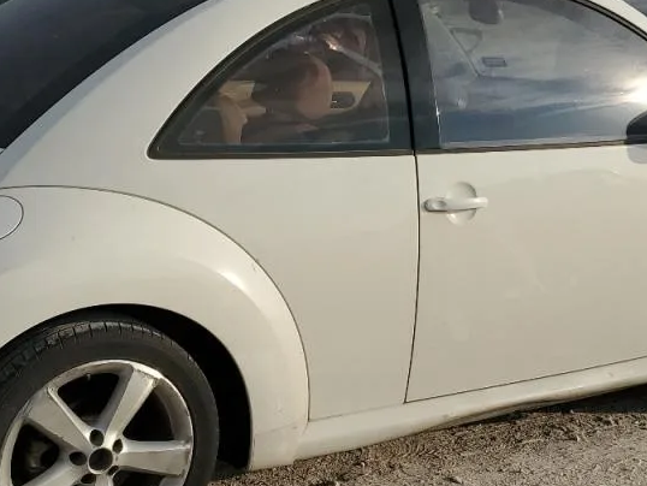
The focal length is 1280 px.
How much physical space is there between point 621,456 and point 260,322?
160 centimetres

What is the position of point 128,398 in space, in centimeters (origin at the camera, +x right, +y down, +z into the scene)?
(-51, 41, 336)

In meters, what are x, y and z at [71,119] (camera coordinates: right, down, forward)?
(-0.68, -0.33, 3.45)

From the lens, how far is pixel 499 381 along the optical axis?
409cm

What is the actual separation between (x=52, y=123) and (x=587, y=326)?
1869 millimetres

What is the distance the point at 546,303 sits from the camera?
13.4 ft

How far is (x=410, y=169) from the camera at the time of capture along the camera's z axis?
3.81 m

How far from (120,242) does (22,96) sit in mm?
624

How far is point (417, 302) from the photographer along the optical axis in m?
3.81

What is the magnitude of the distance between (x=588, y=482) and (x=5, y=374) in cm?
202

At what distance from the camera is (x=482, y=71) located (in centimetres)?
402

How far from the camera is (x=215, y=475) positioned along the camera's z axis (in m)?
4.13

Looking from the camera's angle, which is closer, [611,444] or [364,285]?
[364,285]

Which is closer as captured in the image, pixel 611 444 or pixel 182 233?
pixel 182 233

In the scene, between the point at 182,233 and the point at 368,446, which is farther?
the point at 368,446

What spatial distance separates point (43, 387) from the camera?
3231 millimetres

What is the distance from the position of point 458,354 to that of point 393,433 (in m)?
0.32

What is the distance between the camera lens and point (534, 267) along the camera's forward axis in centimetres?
402

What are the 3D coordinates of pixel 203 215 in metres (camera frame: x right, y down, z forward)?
(-0.33, -0.07, 3.47)

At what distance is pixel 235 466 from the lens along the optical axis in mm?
3723

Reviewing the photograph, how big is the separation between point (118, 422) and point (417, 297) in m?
0.98
